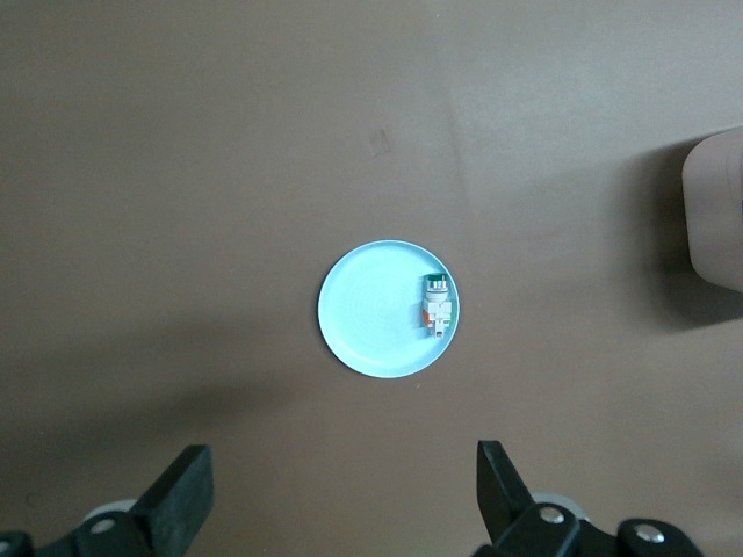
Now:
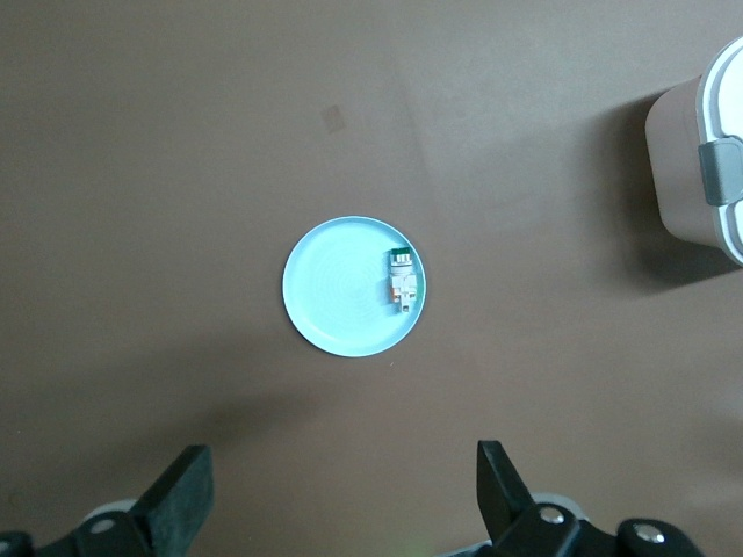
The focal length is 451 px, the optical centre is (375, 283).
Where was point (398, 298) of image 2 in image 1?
[432, 324]
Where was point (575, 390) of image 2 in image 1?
[594, 421]
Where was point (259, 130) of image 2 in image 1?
[305, 149]
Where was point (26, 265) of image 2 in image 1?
[62, 268]
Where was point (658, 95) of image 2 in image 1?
[698, 141]
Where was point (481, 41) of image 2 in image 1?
[529, 76]
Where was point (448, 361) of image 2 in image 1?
[474, 386]
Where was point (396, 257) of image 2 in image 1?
[433, 283]
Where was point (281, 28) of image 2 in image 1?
[334, 50]
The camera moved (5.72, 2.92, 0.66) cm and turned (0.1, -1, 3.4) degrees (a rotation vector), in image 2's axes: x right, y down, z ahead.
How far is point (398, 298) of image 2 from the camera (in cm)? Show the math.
Same point in image 1: (432, 324)
Lens distortion: small
Without the rotation = (432, 324) rotated by (-0.1, 1, -3.4) degrees = (442, 321)
Parallax in x = 442 - 398 = 44 px
Pixels from centre = 442 - 375 = 67 px
Depth = (focal length * move right - pixels from centre * move ahead) / parallax = (451 * 5.72 - 67 * 0.66) / 44 = (2579.72 - 44.22) / 44 = 2535.5 / 44 = 57.6 cm
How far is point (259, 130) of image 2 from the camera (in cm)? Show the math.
Same point in image 1: (305, 149)
Lens distortion: small
Without the rotation = (305, 149) rotated by (-0.1, 1, -3.4) degrees = (305, 154)
Parallax in x = 305 - 259 = 46 px
Pixels from centre = 305 - 375 = -70 px
Depth = (focal length * move right - pixels from centre * move ahead) / parallax = (451 * 5.72 - (-70) * 0.66) / 46 = (2579.72 - (-46.2)) / 46 = 2625.92 / 46 = 57.1 cm
